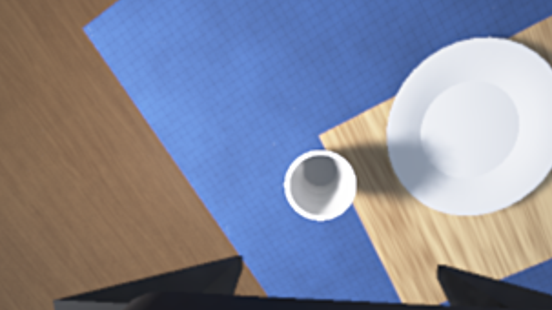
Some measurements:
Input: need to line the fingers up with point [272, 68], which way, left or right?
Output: Left!
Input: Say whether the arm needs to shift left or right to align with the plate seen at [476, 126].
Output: For the plate seen at [476, 126], it's right.
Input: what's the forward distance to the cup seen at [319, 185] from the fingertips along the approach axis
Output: 28.7cm from the fingertips.
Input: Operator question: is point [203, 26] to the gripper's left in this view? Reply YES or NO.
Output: YES.
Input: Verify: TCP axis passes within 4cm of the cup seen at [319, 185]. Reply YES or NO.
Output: YES.
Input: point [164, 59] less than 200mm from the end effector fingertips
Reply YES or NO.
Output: NO.
